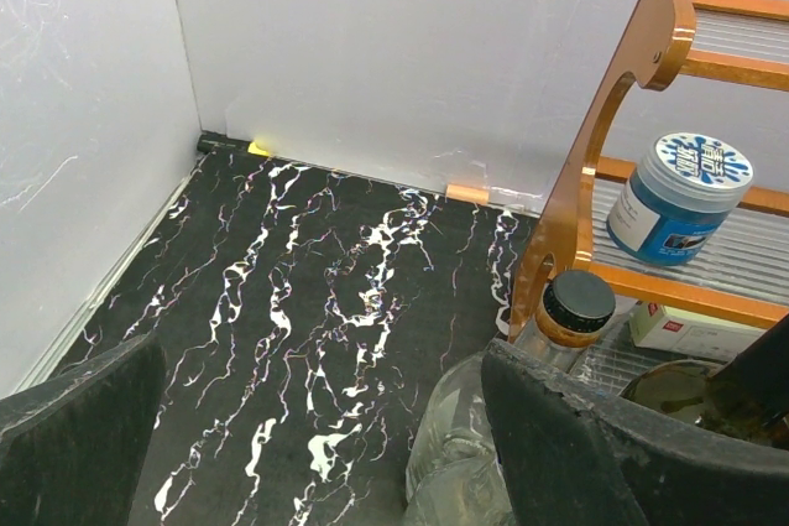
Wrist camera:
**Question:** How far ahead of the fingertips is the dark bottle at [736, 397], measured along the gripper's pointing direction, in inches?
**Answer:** 1.0 inches

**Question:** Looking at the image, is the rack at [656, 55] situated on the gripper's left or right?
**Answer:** right

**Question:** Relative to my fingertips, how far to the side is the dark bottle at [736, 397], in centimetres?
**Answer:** right 17.8 centimetres

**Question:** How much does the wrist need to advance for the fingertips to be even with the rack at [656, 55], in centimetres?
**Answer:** 19.9 centimetres

